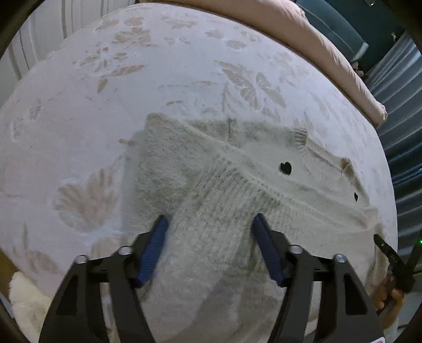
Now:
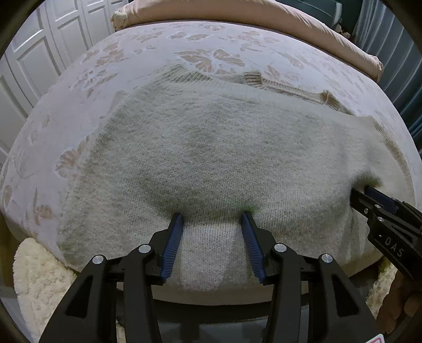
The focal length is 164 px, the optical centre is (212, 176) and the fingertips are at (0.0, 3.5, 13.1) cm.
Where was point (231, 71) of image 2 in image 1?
[275, 114]
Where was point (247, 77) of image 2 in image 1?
[296, 135]
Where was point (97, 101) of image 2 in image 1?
[114, 107]
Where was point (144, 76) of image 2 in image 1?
[181, 86]
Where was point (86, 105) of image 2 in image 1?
[96, 106]
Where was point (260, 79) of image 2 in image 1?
[305, 140]
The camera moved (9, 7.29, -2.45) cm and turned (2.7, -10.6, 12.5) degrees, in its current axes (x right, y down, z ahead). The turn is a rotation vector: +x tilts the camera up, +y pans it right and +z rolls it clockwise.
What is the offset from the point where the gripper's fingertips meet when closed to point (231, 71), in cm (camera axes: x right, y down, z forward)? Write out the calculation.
In image 1: (275, 114)
Lens distortion: noticeable, but triangulation still works here
Corrected for the turn = (275, 114) rotated by (-2.7, 10.6, -12.5) degrees = (295, 101)
Disparity in x = 295 - 231 = 64 px
Pixels from centre = 295 - 212 = 83 px
Depth = (focal length * move right - pixels from centre * move ahead) / disparity = (164 * 9 - 83 * (-2.45)) / 64 = (1476 - (-203.35)) / 64 = 1679.35 / 64 = 26.2 cm
Right of the camera ≈ 3.6 cm
Down from the camera ≈ -19.9 cm
From the fingertips = (right, down, depth) - fingertips = (3.6, -19.9, 26.2) - (0.0, 3.5, 13.1) = (3.6, -23.4, 13.1) cm
If I closed now, would that point be between the fingertips? no
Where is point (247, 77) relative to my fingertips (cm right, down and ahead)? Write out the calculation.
In image 1: (296, 135)
Lens distortion: noticeable, but triangulation still works here
Corrected for the turn = (296, 135) rotated by (-2.7, 10.6, -12.5) degrees = (325, 116)
Disparity in x = 325 - 247 = 78 px
Pixels from centre = 325 - 212 = 113 px
Depth = (focal length * move right - pixels from centre * move ahead) / disparity = (164 * 9 - 113 * (-2.45)) / 78 = (1476 - (-276.85)) / 78 = 1752.85 / 78 = 22.5 cm
Right of the camera ≈ 5.8 cm
Down from the camera ≈ -16.2 cm
From the fingertips = (right, down, depth) - fingertips = (5.8, -16.2, 22.5) - (0.0, 3.5, 13.1) = (5.8, -19.7, 9.4) cm
If I closed now, would that point be between the fingertips? no
